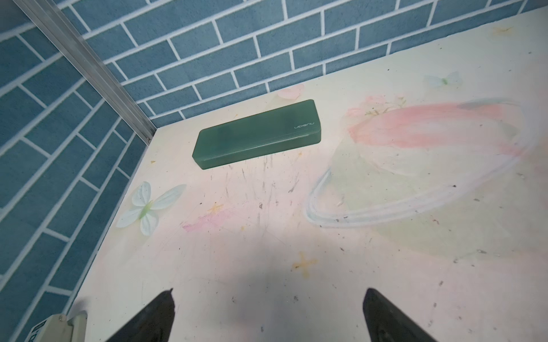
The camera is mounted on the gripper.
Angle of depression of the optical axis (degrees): 46°
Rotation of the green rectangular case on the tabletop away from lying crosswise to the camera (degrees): 2°
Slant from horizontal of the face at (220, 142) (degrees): 6°
